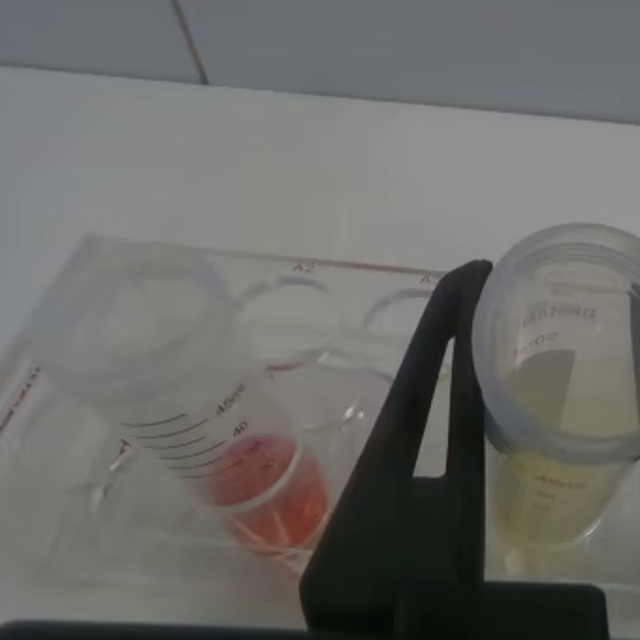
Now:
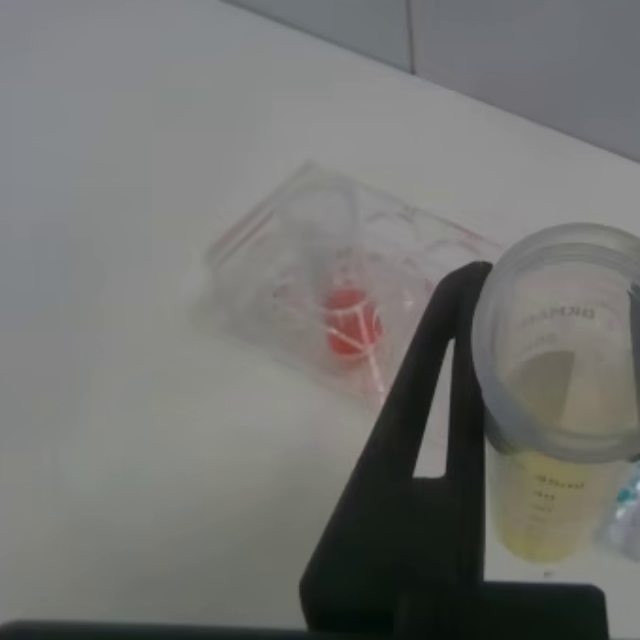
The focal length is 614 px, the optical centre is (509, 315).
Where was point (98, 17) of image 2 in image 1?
out of view
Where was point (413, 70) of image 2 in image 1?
[203, 81]
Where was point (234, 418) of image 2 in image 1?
out of view
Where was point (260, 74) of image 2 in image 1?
out of view
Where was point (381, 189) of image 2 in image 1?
[225, 250]
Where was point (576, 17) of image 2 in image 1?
out of view
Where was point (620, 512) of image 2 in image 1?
out of view
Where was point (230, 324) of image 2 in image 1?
[47, 554]
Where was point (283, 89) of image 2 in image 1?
[15, 152]
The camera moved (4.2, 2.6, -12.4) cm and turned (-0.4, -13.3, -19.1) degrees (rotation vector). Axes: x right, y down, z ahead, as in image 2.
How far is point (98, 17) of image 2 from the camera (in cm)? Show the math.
Match in image 1: out of view, so can't triangulate
Depth ≈ 54.2 cm
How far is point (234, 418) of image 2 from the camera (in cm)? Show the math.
Match in image 1: out of view, so can't triangulate
Depth ≈ 31.9 cm
